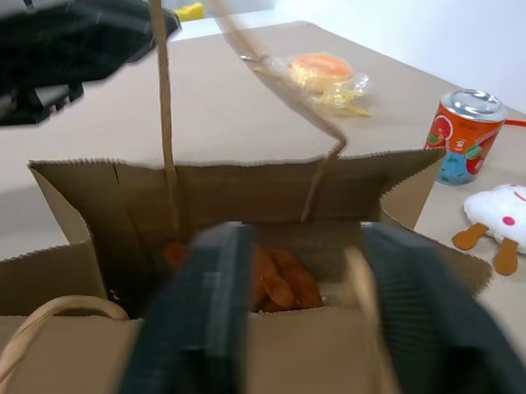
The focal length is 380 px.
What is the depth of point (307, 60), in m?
0.594
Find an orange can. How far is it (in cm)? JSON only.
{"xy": [470, 119], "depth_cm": 37.5}
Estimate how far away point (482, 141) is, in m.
0.384
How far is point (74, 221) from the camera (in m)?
0.165
